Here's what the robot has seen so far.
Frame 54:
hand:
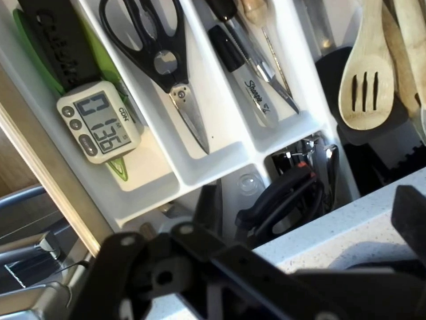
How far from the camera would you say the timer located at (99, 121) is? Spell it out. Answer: fourteen inches
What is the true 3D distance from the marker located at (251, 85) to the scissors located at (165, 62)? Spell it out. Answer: four inches
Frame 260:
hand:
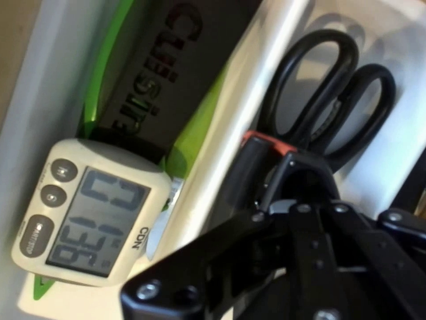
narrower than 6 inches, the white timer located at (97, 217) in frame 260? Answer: yes
